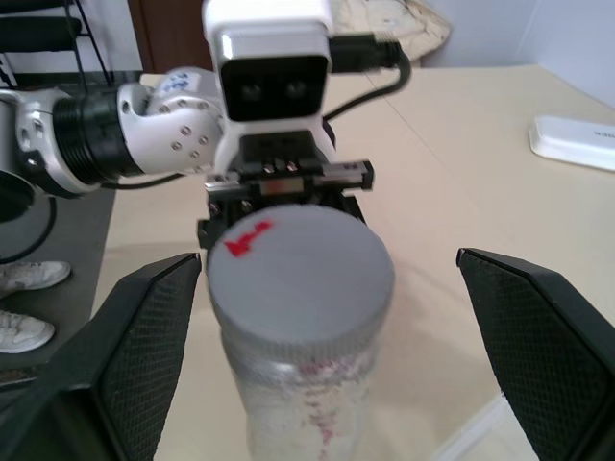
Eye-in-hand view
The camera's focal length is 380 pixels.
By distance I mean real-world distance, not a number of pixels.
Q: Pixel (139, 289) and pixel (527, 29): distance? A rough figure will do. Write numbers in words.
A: ninety-eight centimetres
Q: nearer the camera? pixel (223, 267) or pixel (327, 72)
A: pixel (223, 267)
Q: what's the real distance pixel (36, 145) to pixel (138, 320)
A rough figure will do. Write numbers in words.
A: twenty-one centimetres
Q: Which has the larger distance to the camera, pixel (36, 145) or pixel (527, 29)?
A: pixel (527, 29)
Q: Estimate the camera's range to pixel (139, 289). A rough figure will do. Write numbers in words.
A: seven centimetres
